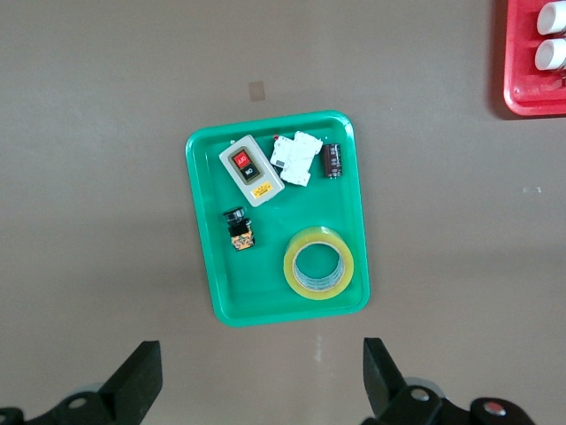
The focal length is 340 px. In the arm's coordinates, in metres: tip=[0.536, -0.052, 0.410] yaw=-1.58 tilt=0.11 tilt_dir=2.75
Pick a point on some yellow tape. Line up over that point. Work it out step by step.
Yellow tape: pixel (323, 288)
Spot straight below the gripper: (289, 207)
Error right in the image ≈ 0.053 m
Error up in the image ≈ -0.126 m
Image right, in the arm's axes = (cos(yaw), sin(yaw)) = (cos(-1.58), sin(-1.58)) = (-0.009, -1.000)
Image up, in the arm's axes = (-sin(yaw), cos(yaw)) = (1.000, -0.009)
Move = error right · image right + error up · image up = 0.053 · (-0.009, -1.000) + (-0.126) · (1.000, -0.009) = (-0.126, -0.052) m
New position = tip + move = (0.536, -0.052) + (-0.126, -0.052) = (0.410, -0.104) m
Length of the move = √((-0.126)² + (-0.052)²) = 0.136 m
Lined up before moving (within 0.02 m)? 0.136 ≥ 0.02, so no
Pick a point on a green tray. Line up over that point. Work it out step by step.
Green tray: pixel (250, 289)
Spot straight below the gripper: (289, 207)
Error right in the image ≈ -0.070 m
Error up in the image ≈ -0.145 m
Image right, in the arm's axes = (cos(yaw), sin(yaw)) = (cos(-1.58), sin(-1.58)) = (-0.009, -1.000)
Image up, in the arm's axes = (-sin(yaw), cos(yaw)) = (1.000, -0.009)
Move = error right · image right + error up · image up = -0.070 · (-0.009, -1.000) + (-0.145) · (1.000, -0.009) = (-0.144, 0.071) m
New position = tip + move = (0.536, -0.052) + (-0.144, 0.071) = (0.392, 0.019) m
Length of the move = √((-0.144)² + 0.071²) = 0.161 m
Lined up before moving (within 0.02 m)? 0.161 ≥ 0.02, so no
